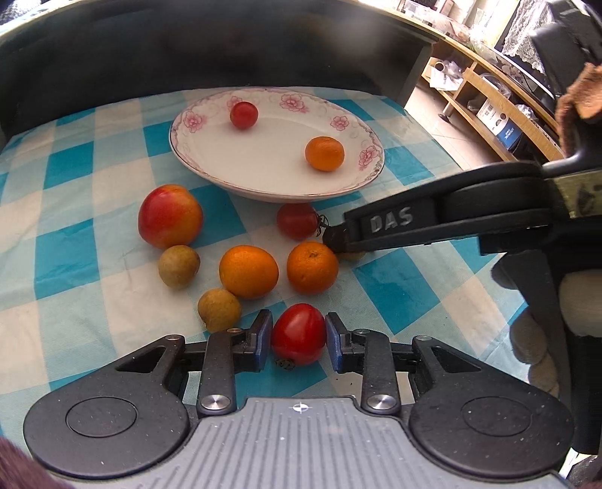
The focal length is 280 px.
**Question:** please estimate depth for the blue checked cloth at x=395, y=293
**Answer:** 199 mm.

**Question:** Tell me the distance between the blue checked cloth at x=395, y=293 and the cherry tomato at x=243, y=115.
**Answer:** 204 mm.

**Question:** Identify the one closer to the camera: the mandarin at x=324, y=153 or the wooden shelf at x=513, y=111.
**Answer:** The mandarin.

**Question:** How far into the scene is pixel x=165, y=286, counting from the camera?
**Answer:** 162 mm.

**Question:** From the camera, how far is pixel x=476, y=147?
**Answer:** 1058 mm.

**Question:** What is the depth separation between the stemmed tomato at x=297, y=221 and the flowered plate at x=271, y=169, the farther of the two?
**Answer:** 34 mm.

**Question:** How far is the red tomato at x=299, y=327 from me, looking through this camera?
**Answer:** 136 mm.

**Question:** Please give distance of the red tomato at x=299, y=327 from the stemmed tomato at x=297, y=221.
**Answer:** 83 mm.

